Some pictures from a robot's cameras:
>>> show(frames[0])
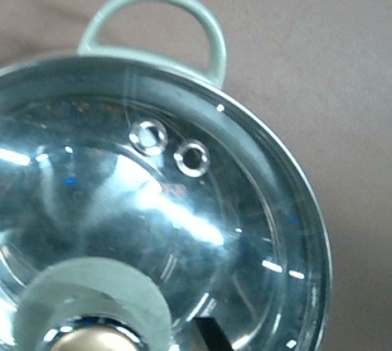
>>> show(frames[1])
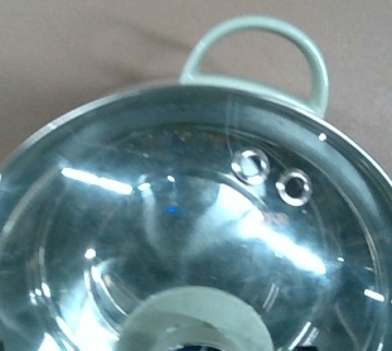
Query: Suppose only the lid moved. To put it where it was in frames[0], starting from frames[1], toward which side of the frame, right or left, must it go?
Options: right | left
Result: left
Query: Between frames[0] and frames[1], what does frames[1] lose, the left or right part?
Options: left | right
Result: right
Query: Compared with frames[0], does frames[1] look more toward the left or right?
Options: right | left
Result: left
